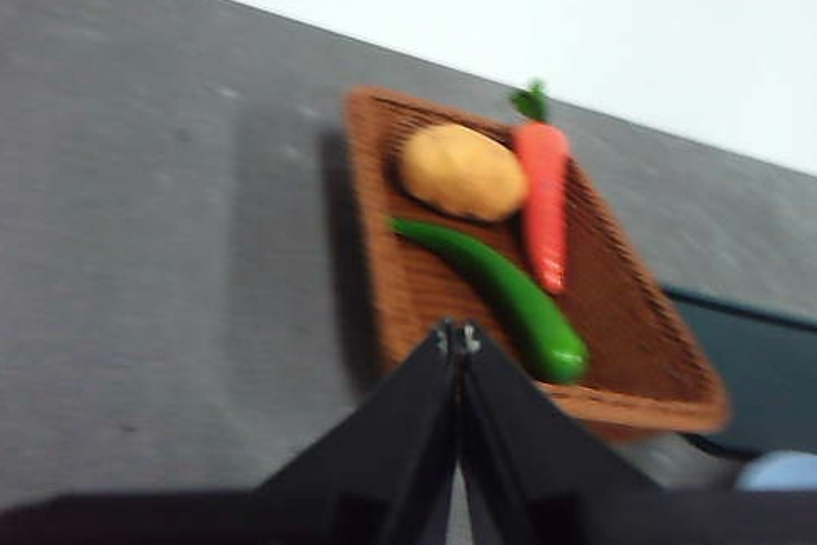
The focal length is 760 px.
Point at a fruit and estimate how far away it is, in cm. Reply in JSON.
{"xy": [462, 169], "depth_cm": 51.2}
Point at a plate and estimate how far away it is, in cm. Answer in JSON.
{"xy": [804, 472], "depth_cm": 45.3}
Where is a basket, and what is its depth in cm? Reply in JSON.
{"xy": [646, 344], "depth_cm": 45.2}
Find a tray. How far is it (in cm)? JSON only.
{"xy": [812, 394], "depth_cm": 56.7}
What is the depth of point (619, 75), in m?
0.91
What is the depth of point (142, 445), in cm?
31.4
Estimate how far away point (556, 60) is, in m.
0.87
